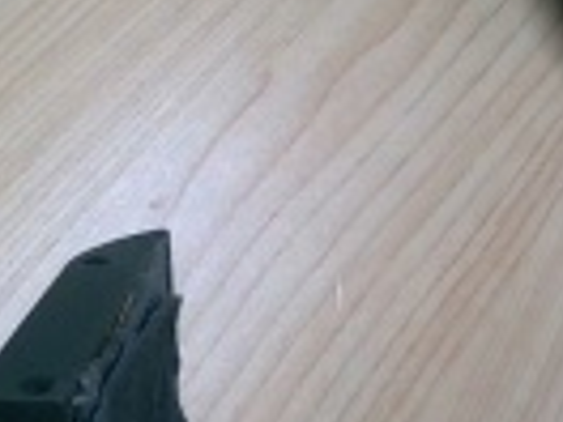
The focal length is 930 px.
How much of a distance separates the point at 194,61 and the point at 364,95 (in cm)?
4.7

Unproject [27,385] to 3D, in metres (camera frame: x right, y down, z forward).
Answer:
(-0.021, 0.014, 0.075)

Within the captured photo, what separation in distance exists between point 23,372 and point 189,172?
0.155 meters

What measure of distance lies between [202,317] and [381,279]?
0.046 meters

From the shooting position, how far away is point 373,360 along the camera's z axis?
215 mm

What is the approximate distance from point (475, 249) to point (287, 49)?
7.5cm

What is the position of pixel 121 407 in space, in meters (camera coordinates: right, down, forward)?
(-0.014, 0.017, 0.081)

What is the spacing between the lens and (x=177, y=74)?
0.245 meters

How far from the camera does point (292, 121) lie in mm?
247

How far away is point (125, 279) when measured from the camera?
0.311 ft

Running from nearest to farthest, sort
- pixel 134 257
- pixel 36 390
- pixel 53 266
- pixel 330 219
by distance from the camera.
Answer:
pixel 36 390 → pixel 134 257 → pixel 53 266 → pixel 330 219

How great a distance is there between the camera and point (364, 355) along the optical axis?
215 millimetres

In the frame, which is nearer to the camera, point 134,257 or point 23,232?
point 134,257

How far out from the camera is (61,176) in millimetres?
222

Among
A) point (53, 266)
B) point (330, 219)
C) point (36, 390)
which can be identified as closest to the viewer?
point (36, 390)

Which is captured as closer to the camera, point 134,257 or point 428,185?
point 134,257

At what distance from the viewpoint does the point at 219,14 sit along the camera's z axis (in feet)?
0.852

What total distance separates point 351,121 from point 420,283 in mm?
50

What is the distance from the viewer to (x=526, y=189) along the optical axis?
0.831 ft

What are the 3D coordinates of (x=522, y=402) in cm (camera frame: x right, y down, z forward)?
(5.8, 4.6, 21.8)

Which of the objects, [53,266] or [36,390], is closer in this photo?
[36,390]

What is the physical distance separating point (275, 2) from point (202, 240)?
0.082 metres

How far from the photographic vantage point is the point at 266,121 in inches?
9.62
